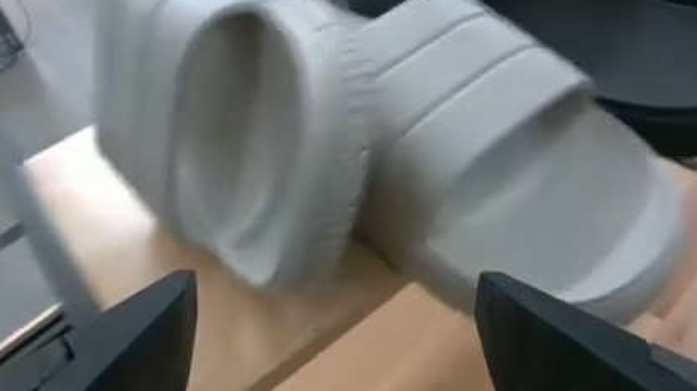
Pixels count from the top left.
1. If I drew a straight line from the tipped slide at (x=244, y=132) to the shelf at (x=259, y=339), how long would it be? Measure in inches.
about 3.0 inches
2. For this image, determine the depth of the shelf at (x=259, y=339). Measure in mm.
about 198 millimeters
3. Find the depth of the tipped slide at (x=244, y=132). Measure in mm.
about 183 millimeters
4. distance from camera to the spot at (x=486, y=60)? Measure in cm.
about 20.7 centimeters
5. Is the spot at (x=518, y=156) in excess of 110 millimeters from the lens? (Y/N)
Y
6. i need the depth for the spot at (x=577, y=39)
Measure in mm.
about 266 millimeters
